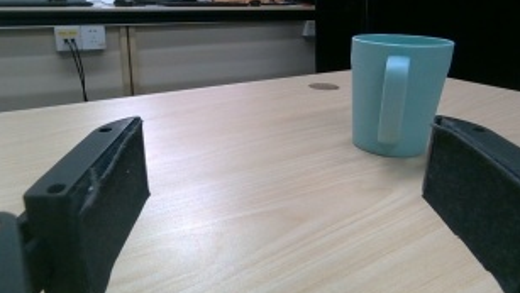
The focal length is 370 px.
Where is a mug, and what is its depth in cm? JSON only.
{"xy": [400, 61], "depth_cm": 27.8}
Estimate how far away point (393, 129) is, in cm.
29.4
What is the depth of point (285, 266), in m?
0.194
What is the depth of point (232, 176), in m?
0.292
